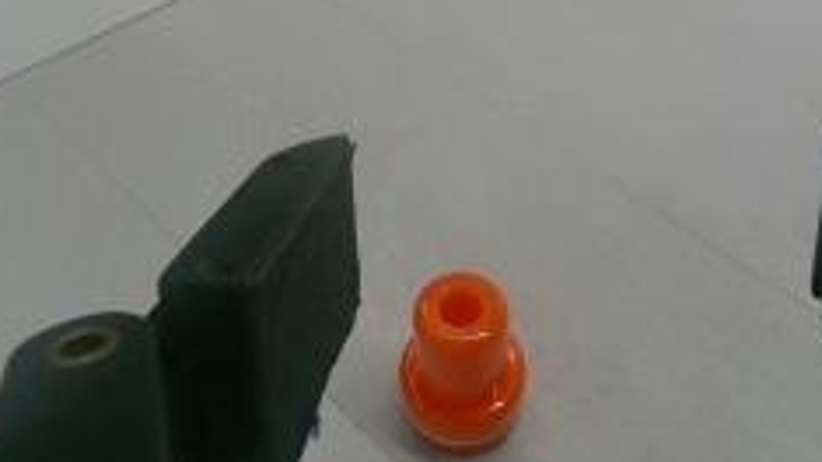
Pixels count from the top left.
the orange knob est. width	2.5 cm
the orange knob z-depth	14.0 cm
